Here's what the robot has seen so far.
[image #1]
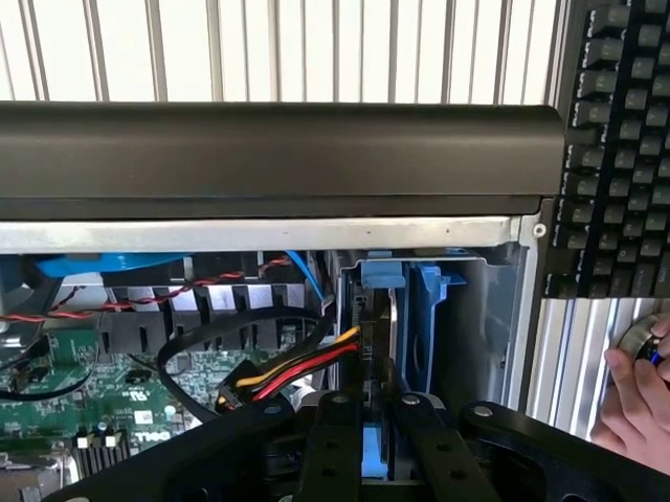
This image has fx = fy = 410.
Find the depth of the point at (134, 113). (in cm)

13.2

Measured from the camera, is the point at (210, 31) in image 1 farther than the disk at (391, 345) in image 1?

Yes.

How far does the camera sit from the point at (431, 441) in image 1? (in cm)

8.5

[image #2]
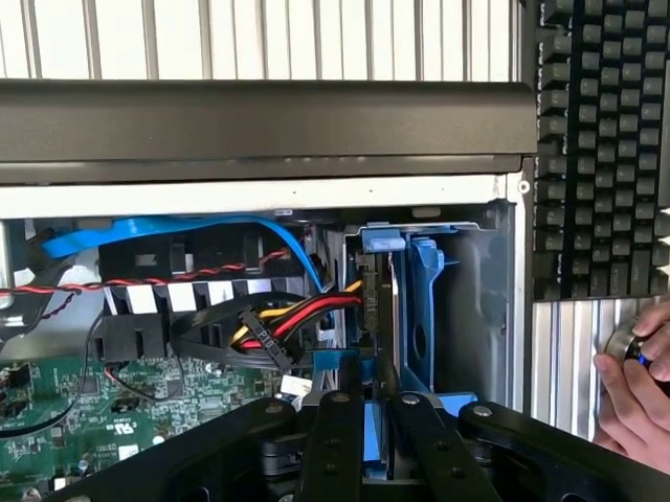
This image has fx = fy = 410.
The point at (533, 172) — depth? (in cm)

16.1

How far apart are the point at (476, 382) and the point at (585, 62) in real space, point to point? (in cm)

25.4

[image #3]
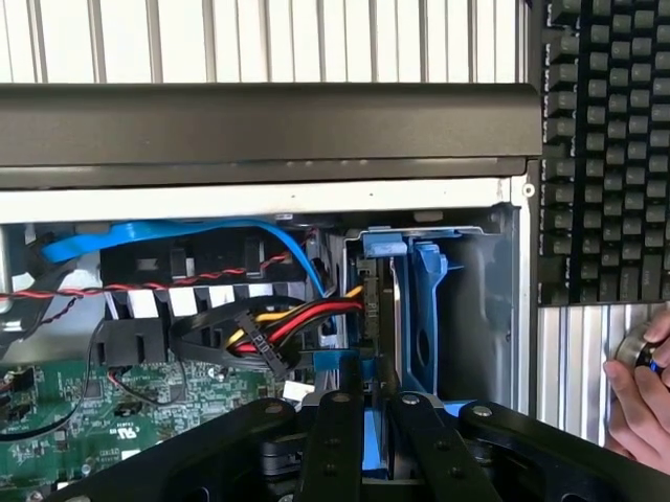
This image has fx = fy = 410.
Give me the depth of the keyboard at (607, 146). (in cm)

30.7

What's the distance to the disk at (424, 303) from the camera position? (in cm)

20.5

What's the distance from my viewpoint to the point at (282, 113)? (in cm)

14.5

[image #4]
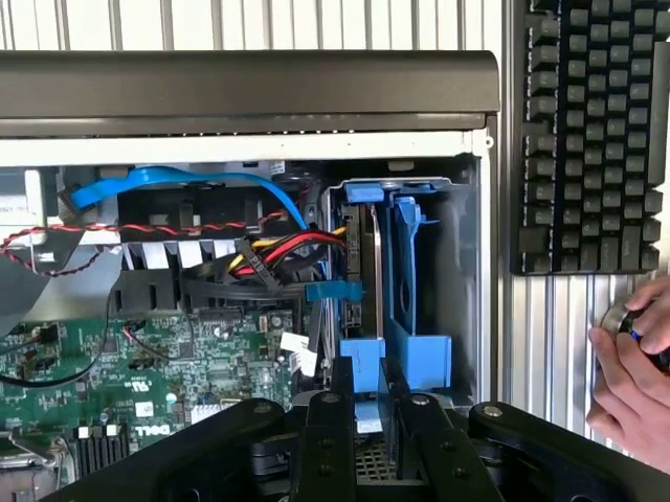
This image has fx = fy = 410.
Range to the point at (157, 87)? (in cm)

16.7

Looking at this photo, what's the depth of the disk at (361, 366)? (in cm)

19.9

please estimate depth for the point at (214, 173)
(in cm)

19.7

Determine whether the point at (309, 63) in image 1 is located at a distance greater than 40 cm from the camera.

No.

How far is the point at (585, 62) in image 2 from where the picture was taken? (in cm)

30.0

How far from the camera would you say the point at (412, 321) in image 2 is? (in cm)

22.0

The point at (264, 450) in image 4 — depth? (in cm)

9.5

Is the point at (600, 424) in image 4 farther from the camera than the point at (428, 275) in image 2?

Yes.

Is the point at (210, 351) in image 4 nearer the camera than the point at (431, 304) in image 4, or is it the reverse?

point at (431, 304) in image 4

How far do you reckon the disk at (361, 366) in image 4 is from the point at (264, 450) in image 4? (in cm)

10.8

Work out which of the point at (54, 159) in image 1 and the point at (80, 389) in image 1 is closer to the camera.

point at (54, 159) in image 1

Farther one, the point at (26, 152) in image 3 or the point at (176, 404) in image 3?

point at (176, 404) in image 3

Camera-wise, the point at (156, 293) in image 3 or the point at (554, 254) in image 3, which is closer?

point at (156, 293) in image 3

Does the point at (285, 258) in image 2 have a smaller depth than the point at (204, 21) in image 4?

Yes.

